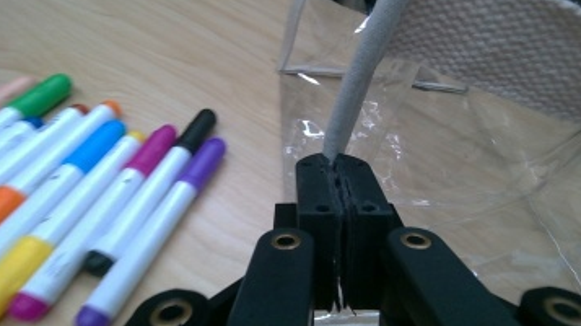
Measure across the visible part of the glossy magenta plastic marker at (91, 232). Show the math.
Real size ≈ 12.8 cm
Edges: (19, 318), (175, 132)
Apparent size = √((175 - 19)² + (318 - 132)²) = 243 px
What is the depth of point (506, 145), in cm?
32.0
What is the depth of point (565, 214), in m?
0.275
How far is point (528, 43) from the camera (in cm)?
9.5
